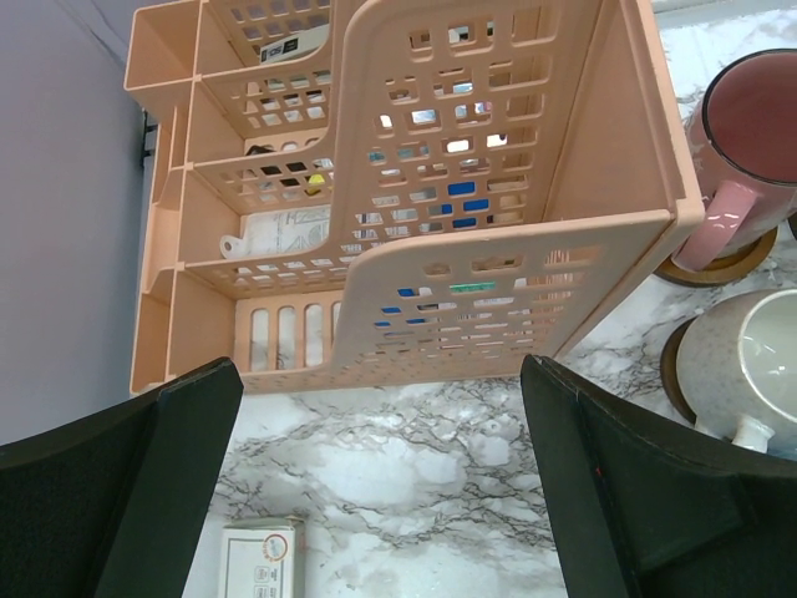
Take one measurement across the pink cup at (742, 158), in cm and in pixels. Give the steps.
Real size ≈ 12.6 cm
Edge pixels: (732, 252), (754, 54)
Size in the image = √((754 − 732)² + (252 − 54)²) = 199 px
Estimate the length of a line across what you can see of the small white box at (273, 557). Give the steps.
Real size ≈ 5.6 cm
Edge pixels: (222, 557), (303, 557)
Size in the image = 303 − 222 = 81 px
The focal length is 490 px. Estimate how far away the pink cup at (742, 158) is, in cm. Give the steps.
Distance = focal length × real size ÷ size in the image = 490 × 12.6 ÷ 199 = 31.0 cm
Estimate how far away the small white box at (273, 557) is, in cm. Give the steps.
Distance = focal length × real size ÷ size in the image = 490 × 5.6 ÷ 81 = 33.9 cm
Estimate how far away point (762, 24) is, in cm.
41.8
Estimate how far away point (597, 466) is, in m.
0.094
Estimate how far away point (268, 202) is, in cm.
42.7
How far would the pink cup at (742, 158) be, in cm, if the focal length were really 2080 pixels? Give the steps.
Distance = focal length × real size ÷ size in the image = 2080 × 12.6 ÷ 199 = 131.7 cm
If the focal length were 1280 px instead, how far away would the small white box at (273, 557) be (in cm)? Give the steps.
Distance = focal length × real size ÷ size in the image = 1280 × 5.6 ÷ 81 = 88.5 cm
